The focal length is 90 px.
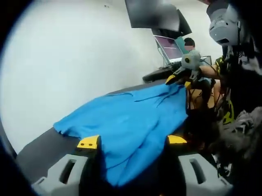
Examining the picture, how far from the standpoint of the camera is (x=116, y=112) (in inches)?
10.40

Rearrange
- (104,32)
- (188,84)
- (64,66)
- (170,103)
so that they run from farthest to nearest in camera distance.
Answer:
(104,32) > (64,66) > (188,84) > (170,103)

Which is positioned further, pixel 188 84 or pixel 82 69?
pixel 82 69

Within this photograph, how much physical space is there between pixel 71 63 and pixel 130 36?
108.0cm

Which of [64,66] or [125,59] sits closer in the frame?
[64,66]

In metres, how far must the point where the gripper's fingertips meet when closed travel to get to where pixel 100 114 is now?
0.206

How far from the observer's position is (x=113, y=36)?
0.934 meters

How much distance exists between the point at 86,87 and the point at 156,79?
41.88 inches

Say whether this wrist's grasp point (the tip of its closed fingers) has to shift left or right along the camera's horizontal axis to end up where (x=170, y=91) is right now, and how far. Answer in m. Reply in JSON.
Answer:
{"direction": "right", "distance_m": 0.139}

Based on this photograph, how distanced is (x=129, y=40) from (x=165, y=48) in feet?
2.979

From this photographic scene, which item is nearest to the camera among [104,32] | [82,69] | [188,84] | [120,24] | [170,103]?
[170,103]

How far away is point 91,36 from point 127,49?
58.1 centimetres

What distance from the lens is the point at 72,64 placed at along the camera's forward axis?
56.8 centimetres

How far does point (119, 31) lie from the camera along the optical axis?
39.66 inches

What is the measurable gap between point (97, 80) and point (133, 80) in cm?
55.5

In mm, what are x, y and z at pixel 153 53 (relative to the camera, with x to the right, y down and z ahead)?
(495, -1062, 1823)

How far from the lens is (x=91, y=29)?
67.6 cm

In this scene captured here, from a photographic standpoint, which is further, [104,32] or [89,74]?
[104,32]

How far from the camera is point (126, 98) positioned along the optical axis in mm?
384

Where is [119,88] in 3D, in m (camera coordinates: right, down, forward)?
(-0.157, -0.111, 0.995)

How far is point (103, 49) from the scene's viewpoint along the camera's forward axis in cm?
82.4

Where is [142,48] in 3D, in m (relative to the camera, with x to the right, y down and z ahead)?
(0.178, -0.939, 1.443)

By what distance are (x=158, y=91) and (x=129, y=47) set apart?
114.9 centimetres

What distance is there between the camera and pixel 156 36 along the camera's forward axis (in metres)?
0.523

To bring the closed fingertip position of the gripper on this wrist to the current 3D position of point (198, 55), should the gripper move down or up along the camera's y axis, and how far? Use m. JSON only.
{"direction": "up", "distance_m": 0.226}

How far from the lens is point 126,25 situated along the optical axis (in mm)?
1132

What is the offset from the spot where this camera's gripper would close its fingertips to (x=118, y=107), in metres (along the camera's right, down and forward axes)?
(-0.049, -0.018, 0.187)
